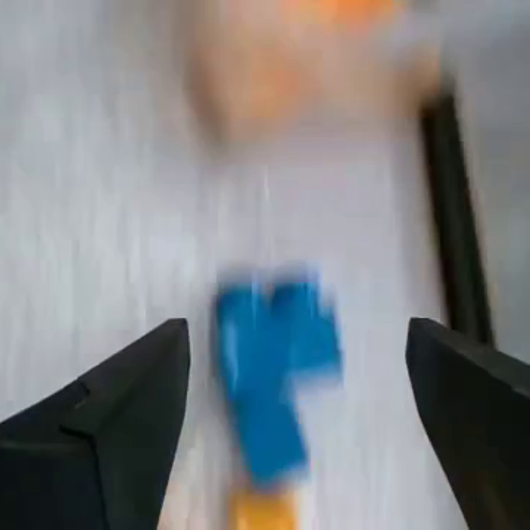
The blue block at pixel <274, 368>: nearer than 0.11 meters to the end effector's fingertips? no
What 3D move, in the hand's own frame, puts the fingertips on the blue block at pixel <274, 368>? 0.002 meters to the right / 0.080 meters down / 0.114 meters forward
